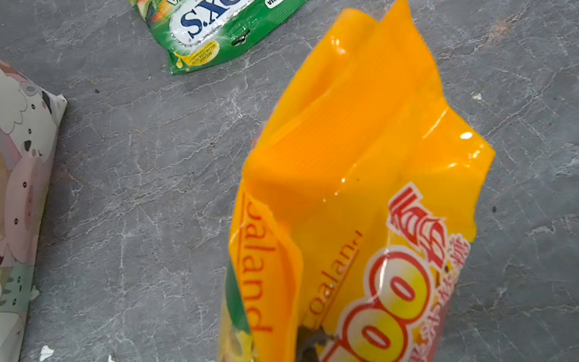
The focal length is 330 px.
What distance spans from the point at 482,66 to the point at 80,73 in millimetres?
340

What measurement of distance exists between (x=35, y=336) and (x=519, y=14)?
1.360 ft

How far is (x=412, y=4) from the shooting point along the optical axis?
0.864 ft

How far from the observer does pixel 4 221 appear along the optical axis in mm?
203

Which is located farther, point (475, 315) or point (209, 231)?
point (209, 231)

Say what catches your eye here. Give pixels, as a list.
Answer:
- glossy yellow snack packet (355, 181)

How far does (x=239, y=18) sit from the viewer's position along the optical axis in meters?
0.260

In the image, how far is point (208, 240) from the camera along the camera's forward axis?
0.237 meters

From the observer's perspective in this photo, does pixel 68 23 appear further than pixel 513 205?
Yes

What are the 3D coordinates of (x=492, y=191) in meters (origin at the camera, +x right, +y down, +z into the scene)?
(0.130, 0.006, 0.214)

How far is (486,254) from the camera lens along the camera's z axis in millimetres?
205

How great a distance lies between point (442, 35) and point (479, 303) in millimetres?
179

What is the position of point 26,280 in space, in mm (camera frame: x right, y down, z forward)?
(-181, 63, 234)

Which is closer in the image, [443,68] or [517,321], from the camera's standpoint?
[517,321]

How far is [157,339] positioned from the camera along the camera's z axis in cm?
22.4

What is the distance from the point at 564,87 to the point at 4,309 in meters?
0.390

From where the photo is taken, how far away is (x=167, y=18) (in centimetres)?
26.2

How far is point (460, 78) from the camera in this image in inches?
9.42
